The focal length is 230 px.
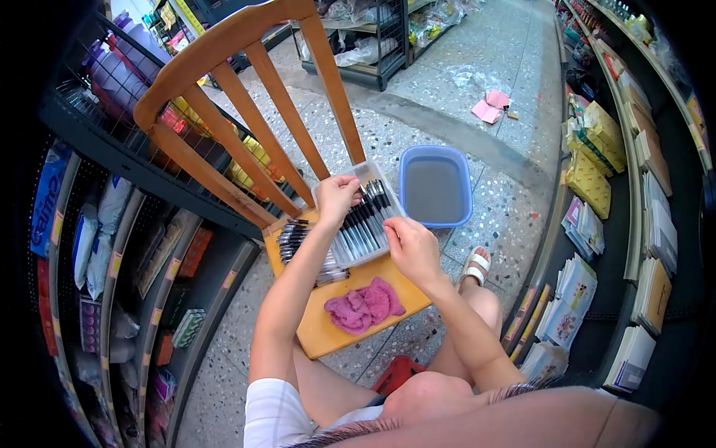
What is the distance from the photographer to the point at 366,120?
1.106m

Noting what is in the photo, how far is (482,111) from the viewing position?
3.263 feet

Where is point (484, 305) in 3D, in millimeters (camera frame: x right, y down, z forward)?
(232, 156, 396)

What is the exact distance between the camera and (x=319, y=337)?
19.10 inches

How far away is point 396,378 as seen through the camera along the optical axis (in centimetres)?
61.6

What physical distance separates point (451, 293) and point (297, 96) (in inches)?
56.51

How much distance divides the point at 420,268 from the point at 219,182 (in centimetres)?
43.2

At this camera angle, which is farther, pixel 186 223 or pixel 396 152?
pixel 396 152

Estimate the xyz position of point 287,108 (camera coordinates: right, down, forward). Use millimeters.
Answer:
(-142, -209, 344)

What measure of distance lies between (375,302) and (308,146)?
0.346 meters

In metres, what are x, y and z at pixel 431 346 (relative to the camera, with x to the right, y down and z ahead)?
(0.247, 0.469, 0.795)

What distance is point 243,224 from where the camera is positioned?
2.404ft

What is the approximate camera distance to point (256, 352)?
27.4cm

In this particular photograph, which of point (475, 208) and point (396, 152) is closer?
point (475, 208)

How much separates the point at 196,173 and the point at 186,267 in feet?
2.242

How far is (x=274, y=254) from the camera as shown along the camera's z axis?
54.6cm

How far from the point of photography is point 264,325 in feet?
0.995

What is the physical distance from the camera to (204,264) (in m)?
0.862

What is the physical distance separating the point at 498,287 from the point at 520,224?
30.3 centimetres

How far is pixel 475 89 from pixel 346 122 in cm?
111.6
